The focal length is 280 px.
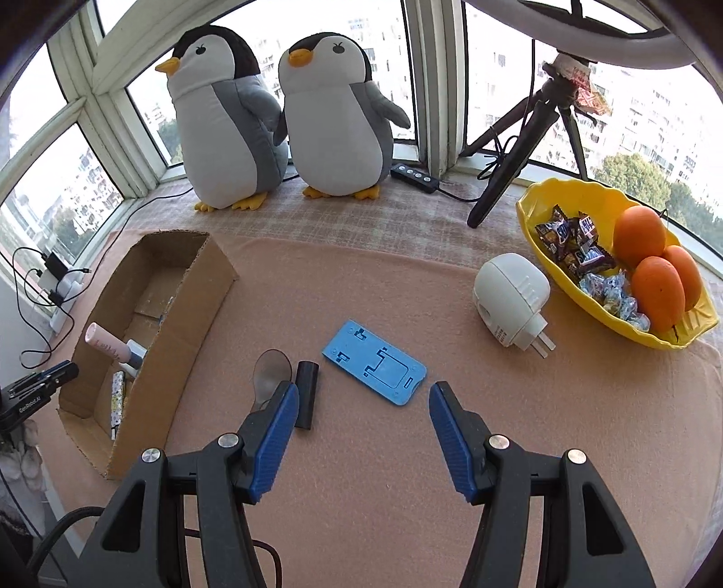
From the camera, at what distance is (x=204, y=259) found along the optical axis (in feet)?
0.757

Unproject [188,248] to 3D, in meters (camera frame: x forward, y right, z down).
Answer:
(0.276, -0.206, -0.077)

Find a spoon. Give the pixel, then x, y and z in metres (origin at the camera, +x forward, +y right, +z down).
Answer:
(270, 373), at (0.214, -0.075, 0.048)

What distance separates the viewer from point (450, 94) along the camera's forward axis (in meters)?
0.236

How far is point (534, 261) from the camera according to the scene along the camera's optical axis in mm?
243

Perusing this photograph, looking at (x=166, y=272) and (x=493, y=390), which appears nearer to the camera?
(x=493, y=390)

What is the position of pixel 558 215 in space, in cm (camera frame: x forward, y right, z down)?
(23.0, 20.8, -10.6)

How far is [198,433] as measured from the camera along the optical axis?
202 millimetres

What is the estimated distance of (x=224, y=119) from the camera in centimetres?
25.7

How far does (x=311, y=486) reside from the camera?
17.3 cm

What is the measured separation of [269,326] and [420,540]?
21.8 cm

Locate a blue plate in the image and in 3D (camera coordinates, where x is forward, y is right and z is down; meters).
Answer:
(375, 362), at (0.210, 0.010, 0.036)

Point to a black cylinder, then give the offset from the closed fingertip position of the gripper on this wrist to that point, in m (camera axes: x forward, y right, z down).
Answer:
(306, 394), offset (0.068, -0.042, 0.022)

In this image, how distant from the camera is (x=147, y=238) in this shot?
0.914 feet

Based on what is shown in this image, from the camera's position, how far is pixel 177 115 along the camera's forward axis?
252 mm

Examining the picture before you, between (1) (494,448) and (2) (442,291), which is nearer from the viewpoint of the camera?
(1) (494,448)

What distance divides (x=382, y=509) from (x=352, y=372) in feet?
0.346

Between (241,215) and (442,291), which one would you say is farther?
(241,215)

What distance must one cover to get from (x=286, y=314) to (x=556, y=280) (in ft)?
0.782

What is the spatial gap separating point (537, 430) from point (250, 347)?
251 millimetres
